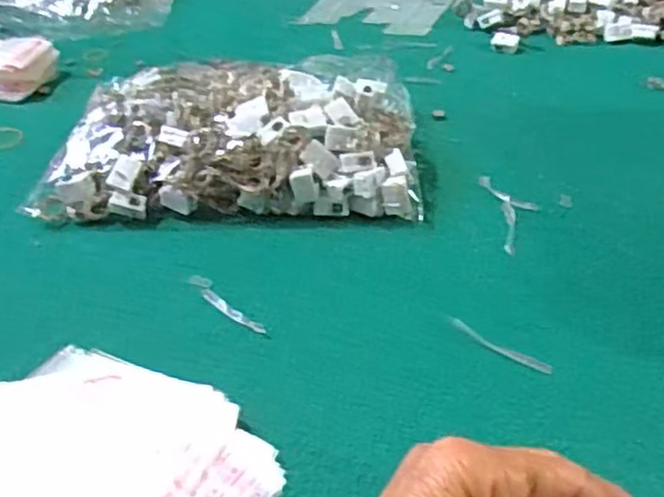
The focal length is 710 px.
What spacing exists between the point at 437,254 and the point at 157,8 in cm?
61.9

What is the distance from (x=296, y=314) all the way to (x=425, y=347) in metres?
0.087

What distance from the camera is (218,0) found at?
974 millimetres

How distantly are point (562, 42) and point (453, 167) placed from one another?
30.7 centimetres

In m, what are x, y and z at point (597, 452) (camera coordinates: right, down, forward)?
(0.137, 0.106, 0.366)

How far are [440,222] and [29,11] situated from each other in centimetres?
65.3

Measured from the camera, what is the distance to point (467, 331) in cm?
44.0

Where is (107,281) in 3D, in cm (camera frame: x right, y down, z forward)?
(-15.9, 2.3, 50.1)

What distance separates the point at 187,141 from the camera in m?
0.544

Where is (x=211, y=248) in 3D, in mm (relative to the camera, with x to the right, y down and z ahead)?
(-89, 0, 523)

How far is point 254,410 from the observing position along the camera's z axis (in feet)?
1.303

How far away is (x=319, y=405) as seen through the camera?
399 millimetres

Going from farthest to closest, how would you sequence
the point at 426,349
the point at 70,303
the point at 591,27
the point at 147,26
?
the point at 147,26 → the point at 591,27 → the point at 70,303 → the point at 426,349

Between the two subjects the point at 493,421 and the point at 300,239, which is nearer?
the point at 493,421

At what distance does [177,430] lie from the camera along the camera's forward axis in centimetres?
37.9

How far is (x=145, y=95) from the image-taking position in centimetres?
58.9

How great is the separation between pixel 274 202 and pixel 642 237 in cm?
27.3

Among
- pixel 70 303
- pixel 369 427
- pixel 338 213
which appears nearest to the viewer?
pixel 369 427

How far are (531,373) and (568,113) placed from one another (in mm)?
352

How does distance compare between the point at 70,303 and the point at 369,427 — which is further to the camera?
the point at 70,303

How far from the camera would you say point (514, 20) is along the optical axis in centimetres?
83.8

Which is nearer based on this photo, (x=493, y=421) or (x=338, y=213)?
(x=493, y=421)

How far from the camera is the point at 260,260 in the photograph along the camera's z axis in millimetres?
508
